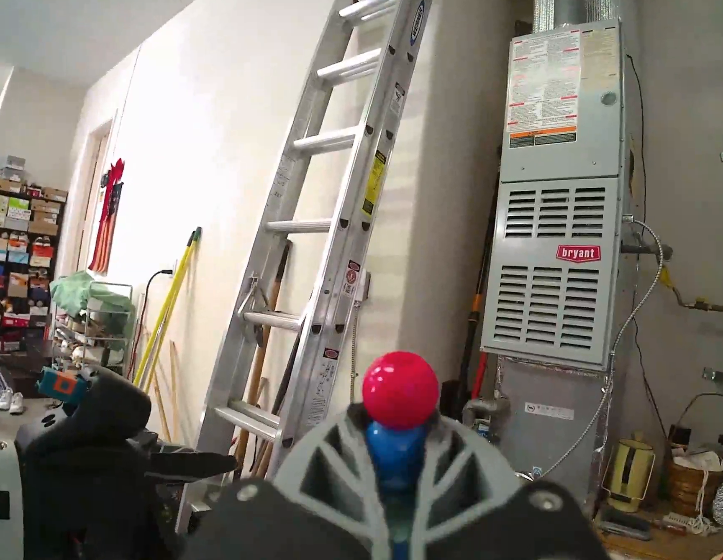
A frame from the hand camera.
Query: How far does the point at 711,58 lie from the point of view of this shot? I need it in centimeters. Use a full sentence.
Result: From the lens, the point at 711,58 is about 141.4 centimeters away.
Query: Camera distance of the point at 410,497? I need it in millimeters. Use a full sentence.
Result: From the viewpoint of this photo, the point at 410,497 is 96 millimeters away.
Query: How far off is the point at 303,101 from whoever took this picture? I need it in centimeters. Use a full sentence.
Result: From where the picture was taken, the point at 303,101 is about 146.5 centimeters away.
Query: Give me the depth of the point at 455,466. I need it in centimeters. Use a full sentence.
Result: The point at 455,466 is at a depth of 8.7 centimeters.
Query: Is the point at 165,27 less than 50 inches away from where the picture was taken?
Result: no
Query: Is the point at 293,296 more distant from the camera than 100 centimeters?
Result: yes
